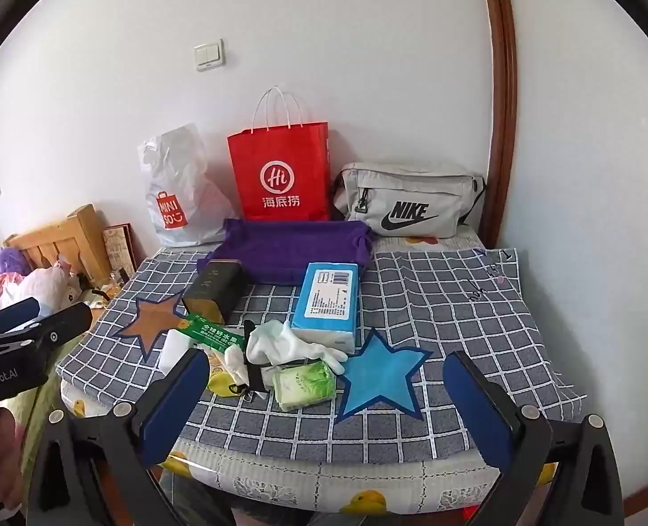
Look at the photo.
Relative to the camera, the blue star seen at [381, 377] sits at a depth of 35.2 cm.
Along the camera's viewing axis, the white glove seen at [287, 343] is 36.6 cm out.
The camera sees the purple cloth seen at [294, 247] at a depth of 65.4 cm.
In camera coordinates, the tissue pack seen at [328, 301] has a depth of 41.4 cm.
